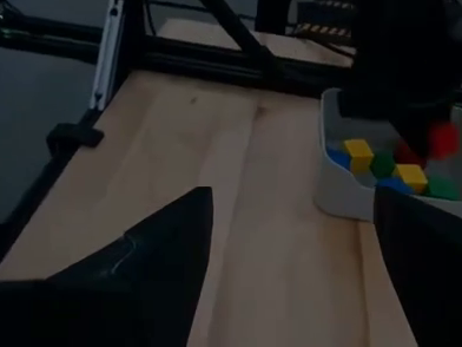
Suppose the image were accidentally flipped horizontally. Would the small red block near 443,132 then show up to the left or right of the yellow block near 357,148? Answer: Left
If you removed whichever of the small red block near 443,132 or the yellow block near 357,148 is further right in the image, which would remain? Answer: The yellow block
